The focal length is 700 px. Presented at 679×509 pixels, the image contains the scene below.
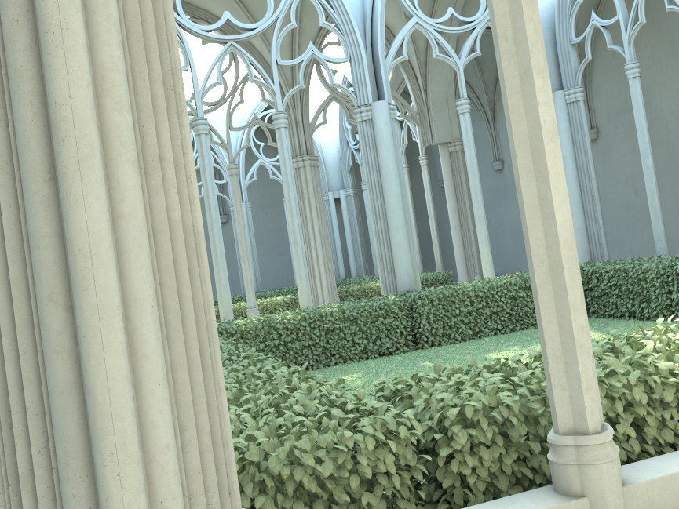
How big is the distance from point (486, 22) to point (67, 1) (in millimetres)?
11507

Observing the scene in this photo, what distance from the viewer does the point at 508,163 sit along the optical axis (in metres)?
22.5

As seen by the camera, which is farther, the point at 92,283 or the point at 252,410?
the point at 252,410

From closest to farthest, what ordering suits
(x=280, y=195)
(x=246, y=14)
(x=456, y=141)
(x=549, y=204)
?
1. (x=549, y=204)
2. (x=246, y=14)
3. (x=456, y=141)
4. (x=280, y=195)

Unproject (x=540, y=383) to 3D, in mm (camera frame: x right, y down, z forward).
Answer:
(899, 575, 3159)

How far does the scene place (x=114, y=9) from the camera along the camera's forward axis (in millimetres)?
2046

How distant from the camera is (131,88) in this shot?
209 centimetres

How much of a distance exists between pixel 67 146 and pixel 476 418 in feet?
6.31

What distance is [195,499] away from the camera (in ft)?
6.93

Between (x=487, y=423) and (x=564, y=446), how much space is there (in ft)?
1.39

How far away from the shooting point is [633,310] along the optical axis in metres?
10.5

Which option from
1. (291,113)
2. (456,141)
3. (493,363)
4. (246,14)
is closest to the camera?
(493,363)

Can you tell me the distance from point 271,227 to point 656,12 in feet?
55.0

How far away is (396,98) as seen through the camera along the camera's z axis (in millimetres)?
16896

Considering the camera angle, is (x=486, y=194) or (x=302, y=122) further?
(x=486, y=194)

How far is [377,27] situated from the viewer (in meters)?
11.6

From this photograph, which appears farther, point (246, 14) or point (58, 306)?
point (246, 14)

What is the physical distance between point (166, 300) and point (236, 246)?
22.0 metres

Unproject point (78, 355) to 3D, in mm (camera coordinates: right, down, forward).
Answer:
(-729, 283, 1936)

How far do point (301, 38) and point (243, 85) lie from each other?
1690mm

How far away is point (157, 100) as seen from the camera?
7.12ft

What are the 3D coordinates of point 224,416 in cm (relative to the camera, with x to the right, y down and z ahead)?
(-37, 52, 225)

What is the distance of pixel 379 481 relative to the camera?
2.80 m
